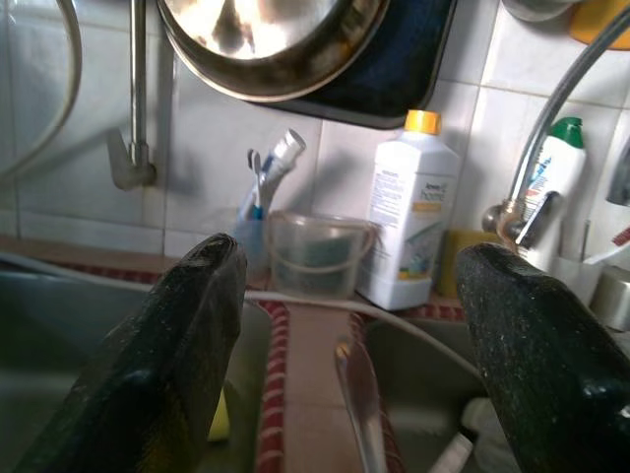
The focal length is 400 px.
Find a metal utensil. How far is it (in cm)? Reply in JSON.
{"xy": [274, 49], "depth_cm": 39.4}
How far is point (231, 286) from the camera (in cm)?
8.9
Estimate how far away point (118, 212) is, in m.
0.507
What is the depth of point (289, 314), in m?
0.411
